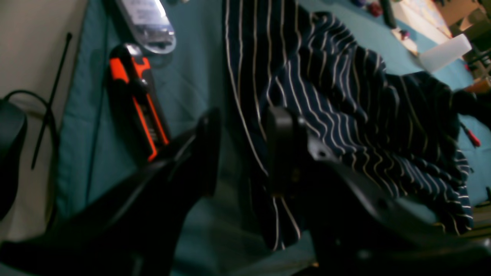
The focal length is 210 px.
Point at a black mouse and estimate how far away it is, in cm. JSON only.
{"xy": [12, 115], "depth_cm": 16.9}
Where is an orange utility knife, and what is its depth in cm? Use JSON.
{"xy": [132, 85], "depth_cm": 22.5}
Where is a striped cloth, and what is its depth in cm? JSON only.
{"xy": [379, 115], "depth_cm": 42.8}
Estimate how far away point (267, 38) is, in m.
0.372
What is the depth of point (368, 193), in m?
0.064
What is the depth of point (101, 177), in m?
0.198
